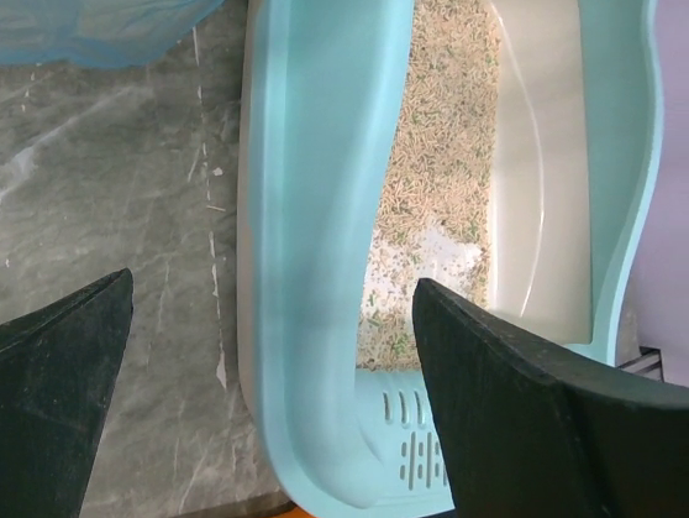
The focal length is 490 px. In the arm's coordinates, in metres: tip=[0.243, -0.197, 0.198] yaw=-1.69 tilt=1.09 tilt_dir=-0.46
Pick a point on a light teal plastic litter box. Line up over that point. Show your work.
Light teal plastic litter box: at (350, 438)
Going straight down, the gripper lands at: (123, 281)
Error right in the image: about 0.087 m
Error up in the image: about -0.077 m
Image right, in the arm's axes = (cos(yaw), sin(yaw)) = (cos(-1.69), sin(-1.69)) = (-0.119, -0.993)
Image up, in the arm's axes = (-sin(yaw), cos(yaw)) = (0.993, -0.119)
Move = error right * image right + error up * image up = 0.087 * (-0.119, -0.993) + (-0.077) * (0.993, -0.119) = (-0.087, -0.077) m
New position = tip + move = (0.243, -0.197) + (-0.087, -0.077) = (0.156, -0.274) m
Length of the move = sqrt((-0.087)^2 + (-0.077)^2) = 0.116 m
Already lined up (within 0.02 m)? 0.116 >= 0.02, so no
